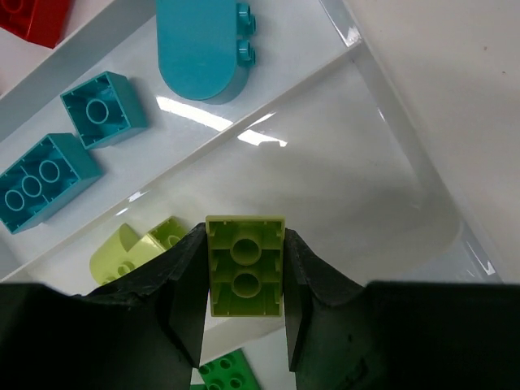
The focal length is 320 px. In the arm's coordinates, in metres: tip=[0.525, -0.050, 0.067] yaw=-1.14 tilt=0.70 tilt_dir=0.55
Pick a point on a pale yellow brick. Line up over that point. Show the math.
Pale yellow brick: at (245, 263)
Going straight down, the gripper lands at: (247, 233)
Gap right in the picture ≈ 0.003 m
Gap up in the picture ≈ -0.006 m
Picture right, in the arm's axes = (cos(yaw), sin(yaw)) = (cos(-1.14), sin(-1.14)) = (0.418, -0.909)
Picture up, in the arm's axes = (-sin(yaw), cos(yaw)) = (0.909, 0.418)
Move = gap right × picture right + gap up × picture up = 0.003 × (0.418, -0.909) + (-0.006) × (0.909, 0.418) = (-0.004, -0.005) m
Goal = tip + move = (0.525, -0.050) + (-0.004, -0.005) = (0.521, -0.055) m
Distance to move = √((-0.004)² + (-0.005)²) = 0.006 m
Already lined up (within 0.02 m)? 0.006 < 0.02, so yes
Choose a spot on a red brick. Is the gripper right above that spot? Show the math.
Red brick: at (32, 16)
Going straight down, the gripper lands at: (247, 233)
Gap right in the picture ≈ -0.115 m
Gap up in the picture ≈ 0.106 m
Picture right, in the arm's axes = (cos(yaw), sin(yaw)) = (cos(-1.14), sin(-1.14)) = (0.418, -0.909)
Picture up, in the arm's axes = (-sin(yaw), cos(yaw)) = (0.909, 0.418)
Move = gap right × picture right + gap up × picture up = -0.115 × (0.418, -0.909) + 0.106 × (0.909, 0.418) = (0.048, 0.149) m
Goal = tip + move = (0.525, -0.050) + (0.048, 0.149) = (0.573, 0.099) m
Distance to move = √(0.048² + 0.149²) = 0.157 m
Lined up (within 0.02 m)? 0.157 ≥ 0.02, so no
